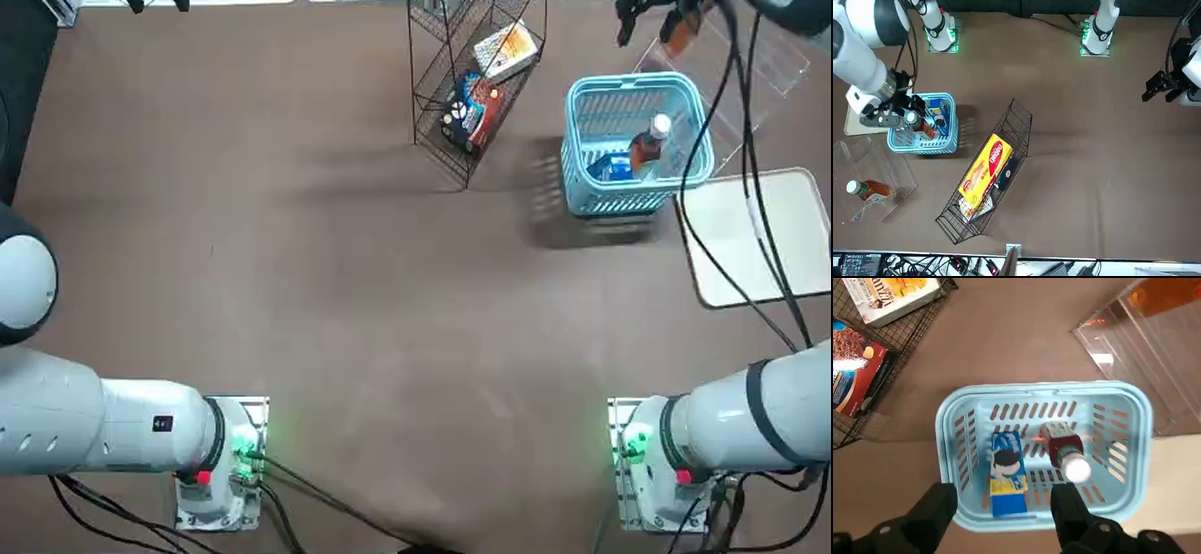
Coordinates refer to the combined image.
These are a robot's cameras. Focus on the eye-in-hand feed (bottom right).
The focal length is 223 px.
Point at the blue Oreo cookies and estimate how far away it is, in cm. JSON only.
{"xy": [1007, 464], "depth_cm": 39.6}
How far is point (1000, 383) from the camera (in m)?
0.490
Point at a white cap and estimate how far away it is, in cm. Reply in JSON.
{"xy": [1075, 467], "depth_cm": 31.7}
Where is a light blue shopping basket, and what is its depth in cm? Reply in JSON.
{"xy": [969, 503], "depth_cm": 38.2}
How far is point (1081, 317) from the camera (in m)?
0.468
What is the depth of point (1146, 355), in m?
0.488
